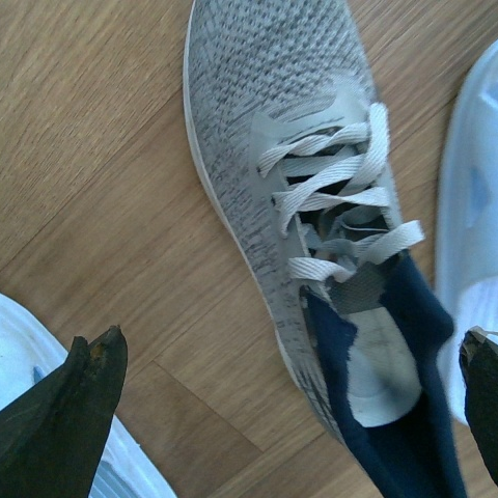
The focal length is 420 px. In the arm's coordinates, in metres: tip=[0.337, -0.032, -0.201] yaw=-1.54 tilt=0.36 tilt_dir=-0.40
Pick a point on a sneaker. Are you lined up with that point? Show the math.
Sneaker: pixel (287, 116)
Going straight down, the gripper lands at: (227, 241)
Error right in the image ~ 0.015 m
Error up in the image ~ 0.062 m
Image right, in the arm's axes = (cos(yaw), sin(yaw)) = (cos(-1.54), sin(-1.54)) = (0.031, -1.000)
Image up, in the arm's axes = (-sin(yaw), cos(yaw)) = (1.000, 0.031)
Move = error right * image right + error up * image up = 0.015 * (0.031, -1.000) + 0.062 * (1.000, 0.031) = (0.062, -0.013) m
Goal = tip + move = (0.337, -0.032) + (0.062, -0.013) = (0.399, -0.045) m
Length of the move = sqrt(0.062**2 + (-0.013)**2) = 0.063 m
Lined up (within 0.02 m)? 0.063 >= 0.02, so no
